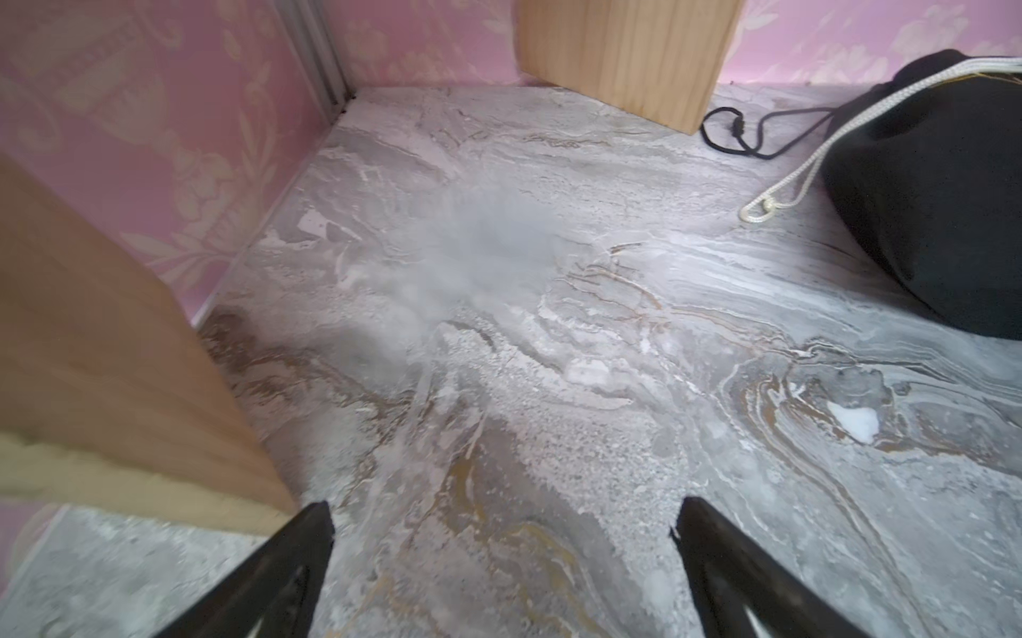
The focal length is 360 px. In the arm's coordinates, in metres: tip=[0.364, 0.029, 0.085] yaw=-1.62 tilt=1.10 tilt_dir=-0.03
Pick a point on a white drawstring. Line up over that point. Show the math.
White drawstring: at (775, 207)
Going straight down, the gripper lands at: (515, 547)
Offset right in the picture: about 0.185 m
Offset up in the picture: about 0.188 m
Picture right, in the arm's axes = (cos(yaw), sin(yaw)) = (cos(-1.62), sin(-1.62)) = (-0.049, -0.999)
Picture up, in the arm's axes = (-sin(yaw), cos(yaw)) = (0.999, -0.049)
Move = offset right * picture right + offset up * picture up = 0.185 * (-0.049, -0.999) + 0.188 * (0.999, -0.049) = (0.179, -0.194) m
Goal = tip + move = (0.364, 0.029) + (0.179, -0.194) = (0.543, -0.165) m
Length of the move = sqrt(0.179^2 + (-0.194)^2) = 0.264 m
Lined up to begin with (within 0.02 m)? 0.264 >= 0.02, so no
